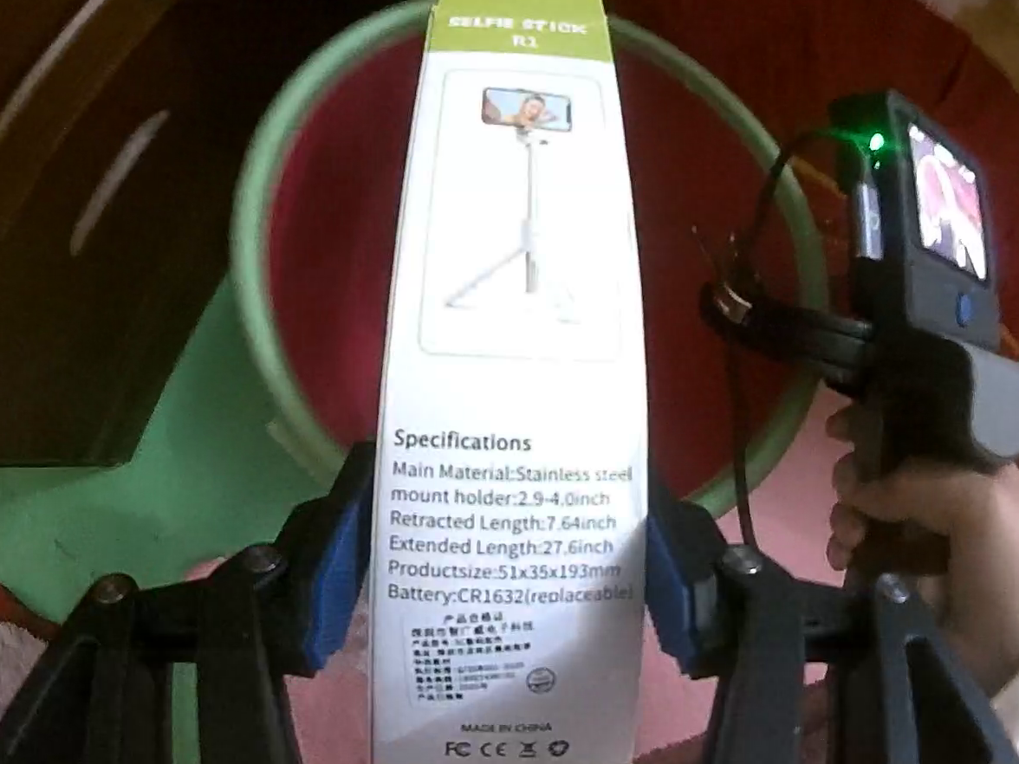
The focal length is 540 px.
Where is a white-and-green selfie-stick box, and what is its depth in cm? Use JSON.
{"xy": [515, 334], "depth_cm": 10.9}
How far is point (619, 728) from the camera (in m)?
0.080
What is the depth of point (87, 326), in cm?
25.5
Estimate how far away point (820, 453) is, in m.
0.527
